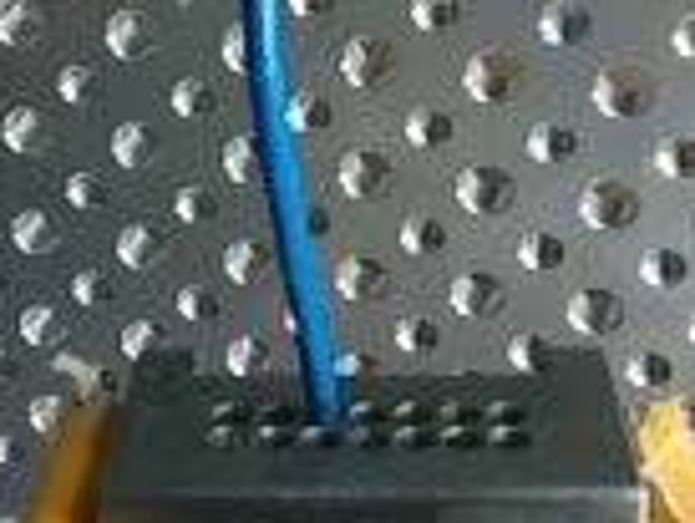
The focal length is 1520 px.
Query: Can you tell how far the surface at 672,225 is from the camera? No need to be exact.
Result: 25 cm
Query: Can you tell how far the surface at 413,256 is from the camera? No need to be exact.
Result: 26 cm
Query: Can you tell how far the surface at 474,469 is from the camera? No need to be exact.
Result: 12 cm
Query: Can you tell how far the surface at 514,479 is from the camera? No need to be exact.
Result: 12 cm
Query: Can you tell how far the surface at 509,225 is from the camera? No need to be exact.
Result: 25 cm
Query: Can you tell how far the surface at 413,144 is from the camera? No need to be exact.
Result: 25 cm
